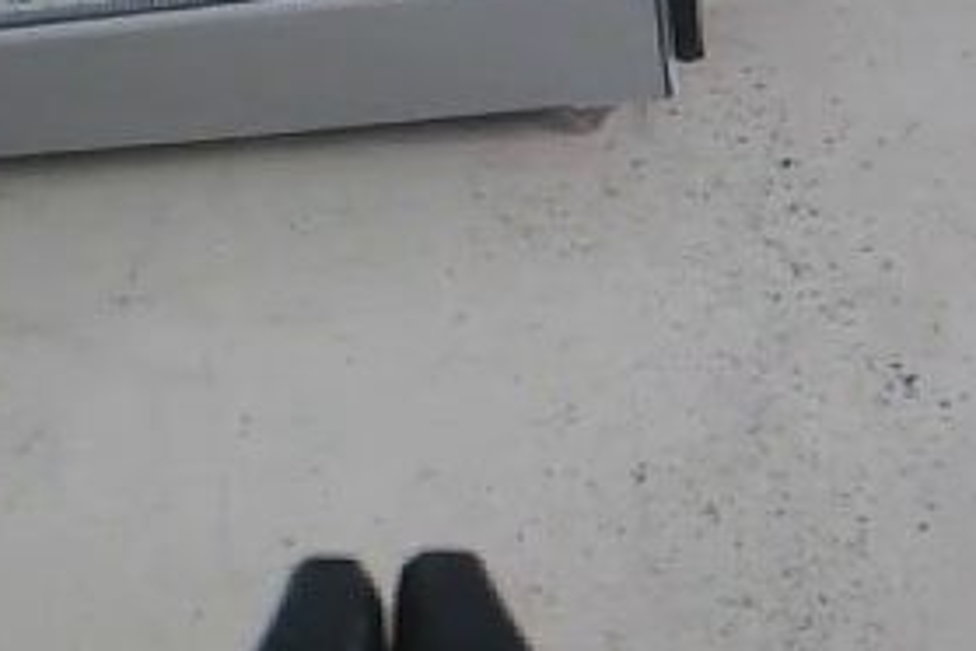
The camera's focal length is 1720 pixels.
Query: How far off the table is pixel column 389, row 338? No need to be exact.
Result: 0.00m
